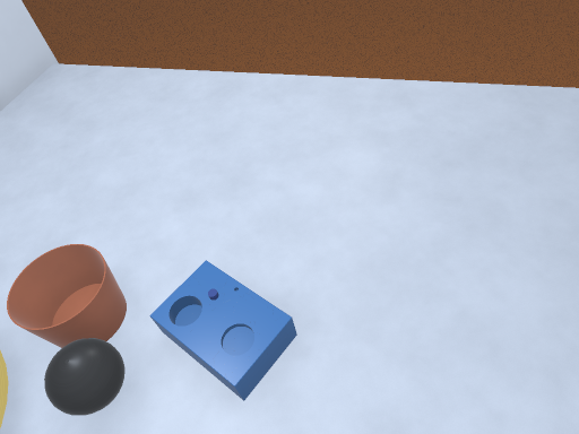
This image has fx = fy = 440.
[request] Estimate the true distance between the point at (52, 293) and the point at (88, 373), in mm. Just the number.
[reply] 146
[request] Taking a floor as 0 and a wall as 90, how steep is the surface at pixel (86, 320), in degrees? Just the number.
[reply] 83
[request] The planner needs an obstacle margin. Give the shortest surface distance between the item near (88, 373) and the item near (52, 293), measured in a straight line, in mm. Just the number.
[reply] 9
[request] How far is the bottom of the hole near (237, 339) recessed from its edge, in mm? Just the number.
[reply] 5
